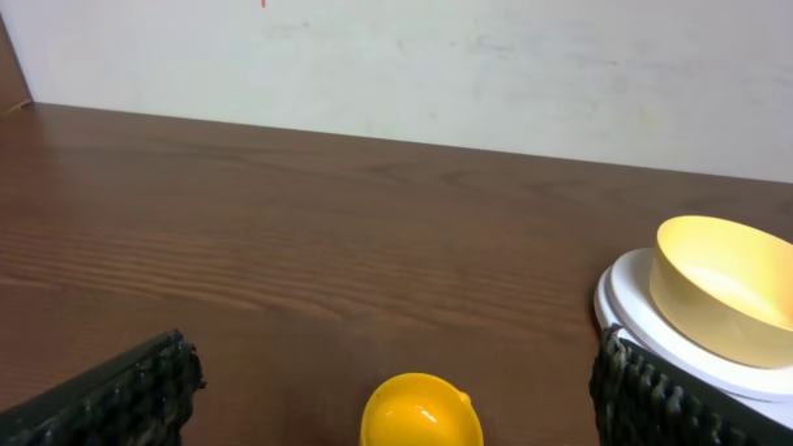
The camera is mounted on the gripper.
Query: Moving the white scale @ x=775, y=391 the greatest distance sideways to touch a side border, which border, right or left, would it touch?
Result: left
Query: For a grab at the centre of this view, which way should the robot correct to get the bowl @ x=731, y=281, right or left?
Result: right
